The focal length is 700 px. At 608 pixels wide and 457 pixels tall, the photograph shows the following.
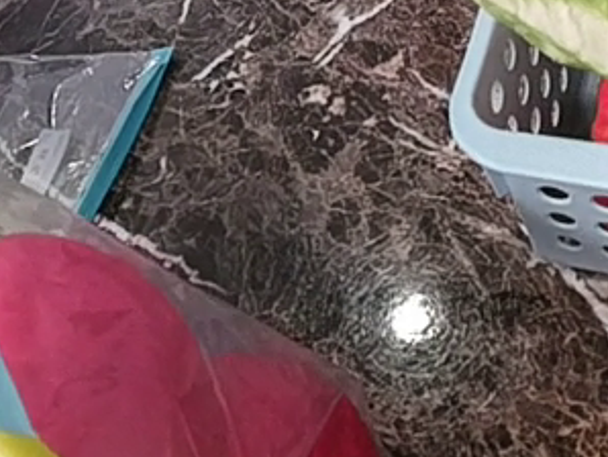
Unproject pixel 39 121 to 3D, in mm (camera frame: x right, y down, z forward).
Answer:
(-158, -64, 395)

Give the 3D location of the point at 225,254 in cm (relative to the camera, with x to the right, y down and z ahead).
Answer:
(-3.2, 1.1, 28.8)

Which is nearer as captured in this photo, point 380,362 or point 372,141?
point 380,362

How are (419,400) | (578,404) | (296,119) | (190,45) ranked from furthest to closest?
1. (190,45)
2. (296,119)
3. (419,400)
4. (578,404)

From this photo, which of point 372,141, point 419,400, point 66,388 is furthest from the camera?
point 372,141

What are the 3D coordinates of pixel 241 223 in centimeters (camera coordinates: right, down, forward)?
(-2.6, -0.2, 29.4)

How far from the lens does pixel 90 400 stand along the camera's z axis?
0.360 ft

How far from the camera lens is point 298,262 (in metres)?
0.271

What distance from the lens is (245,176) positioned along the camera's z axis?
306 millimetres

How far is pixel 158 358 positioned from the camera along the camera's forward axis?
123 millimetres

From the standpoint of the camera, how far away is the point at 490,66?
0.571 feet

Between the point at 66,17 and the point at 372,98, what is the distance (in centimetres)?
27.5

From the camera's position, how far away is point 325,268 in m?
0.264

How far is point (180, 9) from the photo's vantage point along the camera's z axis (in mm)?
399

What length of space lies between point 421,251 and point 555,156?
105mm

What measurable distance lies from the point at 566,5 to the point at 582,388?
0.119 metres

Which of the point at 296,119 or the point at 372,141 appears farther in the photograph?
the point at 296,119

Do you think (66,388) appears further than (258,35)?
No

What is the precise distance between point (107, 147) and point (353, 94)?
131 mm

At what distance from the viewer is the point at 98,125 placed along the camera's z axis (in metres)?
0.367

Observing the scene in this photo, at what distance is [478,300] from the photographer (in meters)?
0.231

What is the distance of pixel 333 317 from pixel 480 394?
0.063 metres
